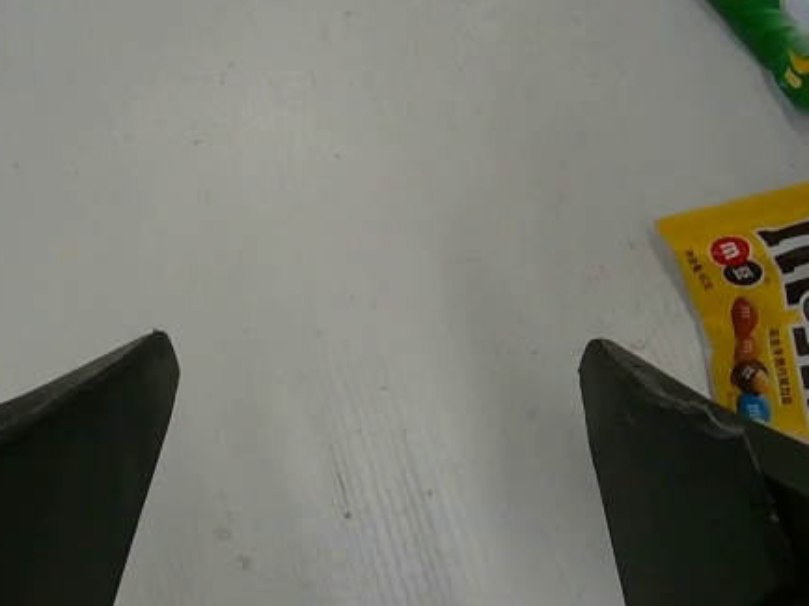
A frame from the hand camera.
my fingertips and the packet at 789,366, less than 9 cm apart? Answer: no
